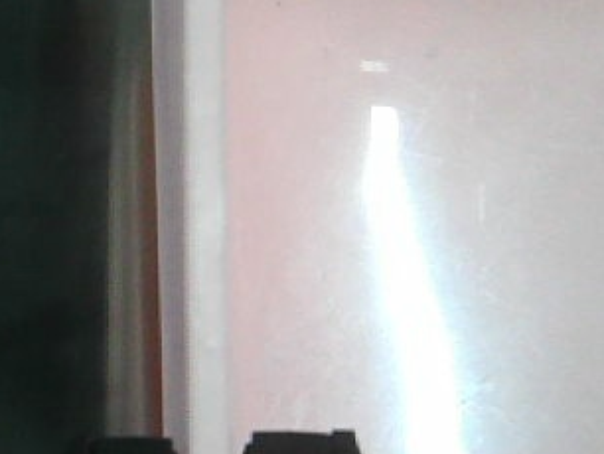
### please estimate depth for pixel (543, 263)
(Unit: cm)
21.4

### So how far is pixel (547, 263) from pixel (235, 210)? (Unit: cm)
6.8

### Range to pixel (531, 405)? (Unit: cm)
20.2

### Depth to pixel (235, 210), please. (Unit: cm)
22.0

### In three-dimensional space, how far apart are pixel (531, 405) and pixel (543, 263)? (Unit: cm)
3.1

### How far away from the viewer does pixel (599, 328) sit? (Unit: cm)
20.9

### How far into the scene is pixel (379, 451), counting from the camera? (Unit: cm)
20.4

